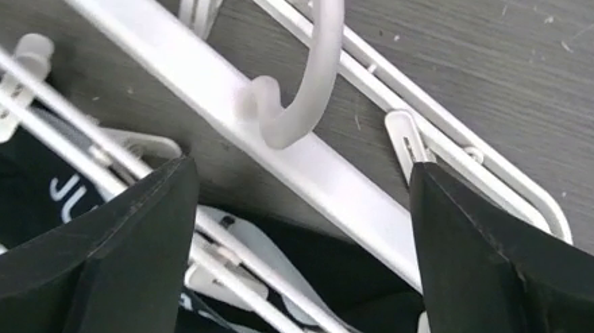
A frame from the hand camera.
Query: how far ahead along the gripper direction is the underwear at (10, 178)
I need it in centimetres.
Result: 7.2 cm
Query: Sideways, where's the underwear at (10, 178) compared to the fingertips in centimetres?
Result: left 14.3 cm
